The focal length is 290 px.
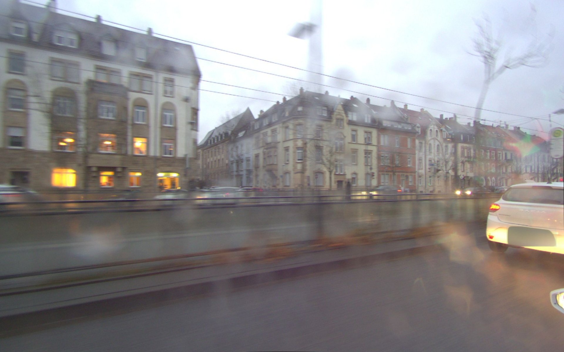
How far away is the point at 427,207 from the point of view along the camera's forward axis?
747 cm

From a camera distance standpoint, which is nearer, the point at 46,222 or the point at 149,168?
the point at 46,222

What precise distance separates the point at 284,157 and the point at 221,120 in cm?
1962

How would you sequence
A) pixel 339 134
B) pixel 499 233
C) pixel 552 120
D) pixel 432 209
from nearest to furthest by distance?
pixel 499 233
pixel 432 209
pixel 552 120
pixel 339 134

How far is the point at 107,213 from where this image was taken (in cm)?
1184

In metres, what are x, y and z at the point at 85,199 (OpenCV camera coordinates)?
(-9.58, 0.97, 13.97)

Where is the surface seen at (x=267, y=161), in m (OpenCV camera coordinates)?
(-2.82, -2.74, 50.02)

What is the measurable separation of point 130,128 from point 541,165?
117ft

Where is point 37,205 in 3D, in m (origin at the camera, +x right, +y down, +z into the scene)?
(-11.14, 1.20, 13.05)

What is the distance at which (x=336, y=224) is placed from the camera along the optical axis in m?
5.82

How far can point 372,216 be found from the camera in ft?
19.9

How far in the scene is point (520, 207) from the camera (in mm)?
5066

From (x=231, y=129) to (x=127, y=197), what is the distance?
16.5 meters

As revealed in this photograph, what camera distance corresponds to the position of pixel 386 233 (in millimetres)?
6489

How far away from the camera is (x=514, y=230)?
5.12 metres

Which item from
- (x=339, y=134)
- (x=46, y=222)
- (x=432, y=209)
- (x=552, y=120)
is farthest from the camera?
(x=339, y=134)

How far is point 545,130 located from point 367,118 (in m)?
39.5

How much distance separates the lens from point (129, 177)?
1291 inches

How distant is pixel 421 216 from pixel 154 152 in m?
32.8

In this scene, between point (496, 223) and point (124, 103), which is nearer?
point (496, 223)

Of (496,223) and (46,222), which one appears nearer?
(496,223)

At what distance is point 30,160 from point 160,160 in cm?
1175

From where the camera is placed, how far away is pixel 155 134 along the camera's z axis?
111ft
